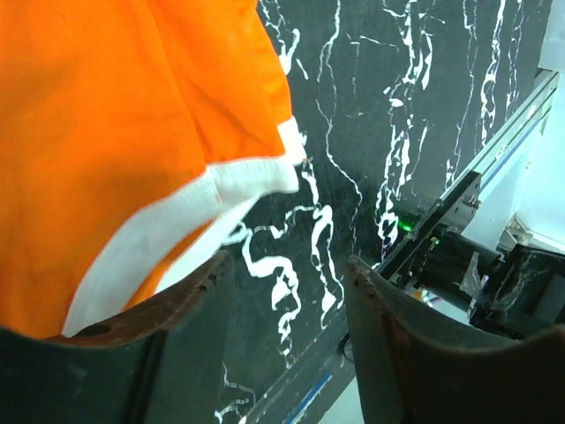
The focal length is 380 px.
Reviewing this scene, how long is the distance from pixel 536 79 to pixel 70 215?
503mm

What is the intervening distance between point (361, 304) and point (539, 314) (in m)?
0.227

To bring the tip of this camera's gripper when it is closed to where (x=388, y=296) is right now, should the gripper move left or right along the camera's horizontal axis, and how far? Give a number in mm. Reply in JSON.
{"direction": "right", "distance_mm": 26}

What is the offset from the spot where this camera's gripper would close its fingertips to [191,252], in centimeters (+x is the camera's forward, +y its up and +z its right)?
(0.4, 0.3, -3.8)

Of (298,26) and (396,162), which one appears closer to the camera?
(298,26)

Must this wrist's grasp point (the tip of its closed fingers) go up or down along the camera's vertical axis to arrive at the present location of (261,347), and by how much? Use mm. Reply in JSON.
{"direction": "down", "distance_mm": 66}

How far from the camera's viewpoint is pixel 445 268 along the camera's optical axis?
0.337 meters

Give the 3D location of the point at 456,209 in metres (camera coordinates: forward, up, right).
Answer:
(0.380, 0.002, 0.176)

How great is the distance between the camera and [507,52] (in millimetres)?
332

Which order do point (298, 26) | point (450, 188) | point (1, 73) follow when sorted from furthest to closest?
point (450, 188) → point (298, 26) → point (1, 73)

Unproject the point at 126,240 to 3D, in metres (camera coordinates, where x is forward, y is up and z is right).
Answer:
(0.129, -0.010, -0.052)

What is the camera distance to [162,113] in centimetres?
12.2

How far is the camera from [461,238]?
34.7 cm

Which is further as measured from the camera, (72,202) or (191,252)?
(191,252)

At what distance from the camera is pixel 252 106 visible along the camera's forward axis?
5.09 inches

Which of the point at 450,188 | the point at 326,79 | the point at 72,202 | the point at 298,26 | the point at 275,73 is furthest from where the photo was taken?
the point at 450,188

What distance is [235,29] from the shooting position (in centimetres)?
11.9

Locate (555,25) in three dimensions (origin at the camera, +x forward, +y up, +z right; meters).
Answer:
(0.417, 0.210, 0.308)

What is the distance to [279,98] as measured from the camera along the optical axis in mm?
141

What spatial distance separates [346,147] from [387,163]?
0.054 m

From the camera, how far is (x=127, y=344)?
0.200 ft

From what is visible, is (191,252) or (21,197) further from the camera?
(191,252)

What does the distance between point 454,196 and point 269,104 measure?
29.4 cm

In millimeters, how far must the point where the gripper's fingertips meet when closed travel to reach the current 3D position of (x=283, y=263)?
73

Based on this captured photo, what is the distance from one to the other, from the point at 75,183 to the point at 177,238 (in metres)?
0.040

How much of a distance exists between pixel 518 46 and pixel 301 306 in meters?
0.311

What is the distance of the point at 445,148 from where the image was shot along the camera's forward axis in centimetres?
31.8
